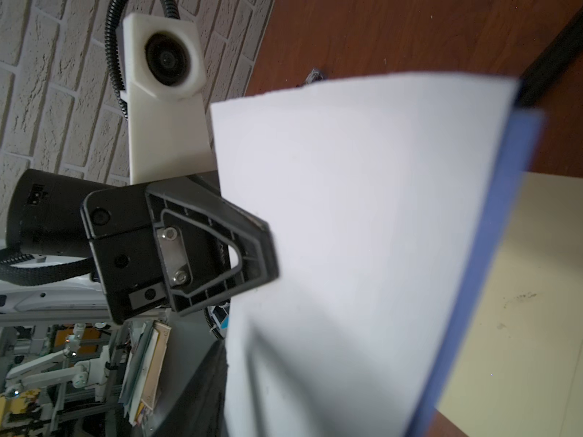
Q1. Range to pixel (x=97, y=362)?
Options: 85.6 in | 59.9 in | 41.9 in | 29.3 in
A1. 41.9 in

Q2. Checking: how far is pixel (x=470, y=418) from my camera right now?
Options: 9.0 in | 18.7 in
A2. 9.0 in

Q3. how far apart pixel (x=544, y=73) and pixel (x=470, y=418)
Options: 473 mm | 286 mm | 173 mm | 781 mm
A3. 286 mm

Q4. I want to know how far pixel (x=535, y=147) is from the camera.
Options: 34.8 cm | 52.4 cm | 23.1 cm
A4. 23.1 cm

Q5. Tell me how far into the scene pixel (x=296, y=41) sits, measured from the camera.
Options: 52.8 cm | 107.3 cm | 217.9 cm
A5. 52.8 cm

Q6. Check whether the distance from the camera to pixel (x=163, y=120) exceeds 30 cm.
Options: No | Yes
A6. No

